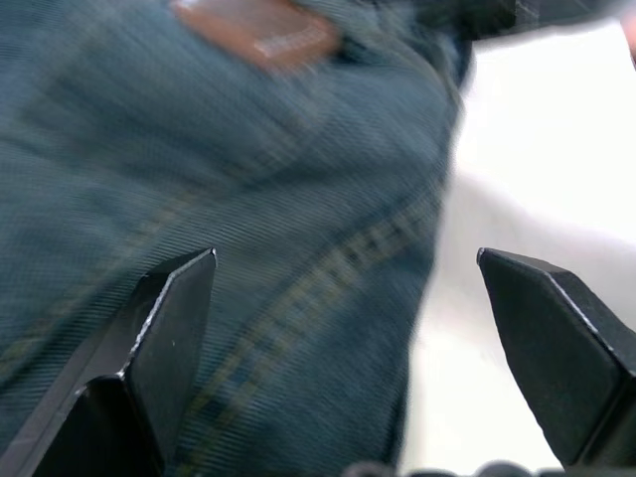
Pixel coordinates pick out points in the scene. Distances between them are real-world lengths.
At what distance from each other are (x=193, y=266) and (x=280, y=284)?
35mm

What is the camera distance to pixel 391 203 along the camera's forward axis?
0.140m

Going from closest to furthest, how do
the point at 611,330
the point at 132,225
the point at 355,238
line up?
1. the point at 611,330
2. the point at 132,225
3. the point at 355,238

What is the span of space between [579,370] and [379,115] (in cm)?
11.2

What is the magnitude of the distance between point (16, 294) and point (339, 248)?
3.37 inches

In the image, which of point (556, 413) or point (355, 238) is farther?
point (355, 238)

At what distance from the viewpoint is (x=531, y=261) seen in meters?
0.088

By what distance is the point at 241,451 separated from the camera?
0.316 feet

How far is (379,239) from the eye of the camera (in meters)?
0.134

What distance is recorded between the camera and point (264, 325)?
106 mm

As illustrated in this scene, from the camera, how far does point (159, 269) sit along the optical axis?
0.258 feet

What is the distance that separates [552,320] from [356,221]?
71 millimetres

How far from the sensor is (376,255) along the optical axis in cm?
13.2

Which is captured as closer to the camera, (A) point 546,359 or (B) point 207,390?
(A) point 546,359

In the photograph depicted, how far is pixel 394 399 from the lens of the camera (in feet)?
0.371

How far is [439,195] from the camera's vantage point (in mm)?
155

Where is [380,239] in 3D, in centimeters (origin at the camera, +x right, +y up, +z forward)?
(2.1, -0.1, 13.4)

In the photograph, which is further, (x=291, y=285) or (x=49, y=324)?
(x=291, y=285)

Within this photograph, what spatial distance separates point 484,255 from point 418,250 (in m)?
0.039

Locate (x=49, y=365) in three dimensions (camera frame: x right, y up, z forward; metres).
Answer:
(-0.055, -0.027, 0.081)

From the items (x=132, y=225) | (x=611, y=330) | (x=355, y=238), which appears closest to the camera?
(x=611, y=330)

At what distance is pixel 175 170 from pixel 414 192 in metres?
0.083

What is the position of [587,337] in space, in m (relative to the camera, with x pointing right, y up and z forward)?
(0.044, -0.017, 0.064)
